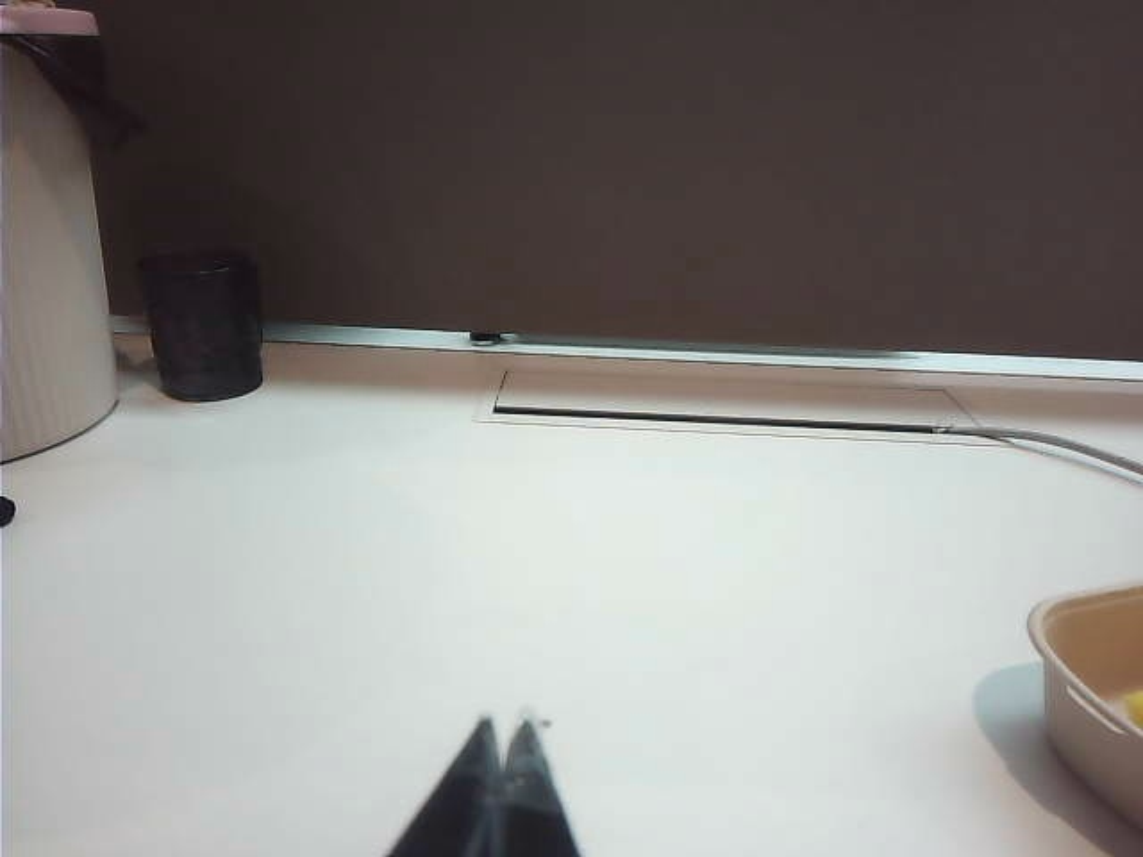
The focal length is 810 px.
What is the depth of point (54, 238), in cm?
49.7
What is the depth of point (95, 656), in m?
0.36
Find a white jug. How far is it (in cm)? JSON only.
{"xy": [52, 234], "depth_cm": 49.4}
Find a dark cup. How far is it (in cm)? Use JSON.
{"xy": [202, 325], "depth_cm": 59.0}
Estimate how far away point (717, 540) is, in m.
0.46
